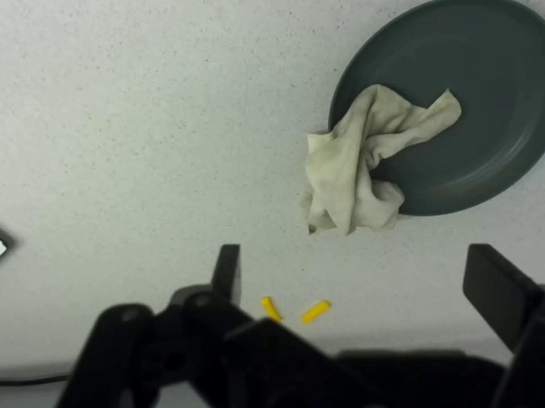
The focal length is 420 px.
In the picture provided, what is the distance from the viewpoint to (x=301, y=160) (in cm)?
52.2

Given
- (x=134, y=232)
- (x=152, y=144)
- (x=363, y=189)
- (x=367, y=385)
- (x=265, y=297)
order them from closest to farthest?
(x=367, y=385)
(x=363, y=189)
(x=152, y=144)
(x=134, y=232)
(x=265, y=297)

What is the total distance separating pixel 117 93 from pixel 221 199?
0.595 feet

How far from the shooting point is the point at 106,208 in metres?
0.568

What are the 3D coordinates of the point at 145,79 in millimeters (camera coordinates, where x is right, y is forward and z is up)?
(-144, 471, 142)

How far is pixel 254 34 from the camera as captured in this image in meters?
0.443

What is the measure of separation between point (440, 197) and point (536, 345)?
1.525ft

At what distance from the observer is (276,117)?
0.493 metres

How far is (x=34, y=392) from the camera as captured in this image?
0.763m

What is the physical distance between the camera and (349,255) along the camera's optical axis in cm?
60.2

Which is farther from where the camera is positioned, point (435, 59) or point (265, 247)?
point (265, 247)

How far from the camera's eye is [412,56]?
1.468ft

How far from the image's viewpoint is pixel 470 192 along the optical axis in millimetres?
517

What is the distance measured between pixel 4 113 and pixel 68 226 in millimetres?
170

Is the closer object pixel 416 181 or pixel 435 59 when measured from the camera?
pixel 435 59

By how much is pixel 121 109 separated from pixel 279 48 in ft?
0.648

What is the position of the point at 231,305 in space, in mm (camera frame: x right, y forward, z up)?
(-11, 114, -28)
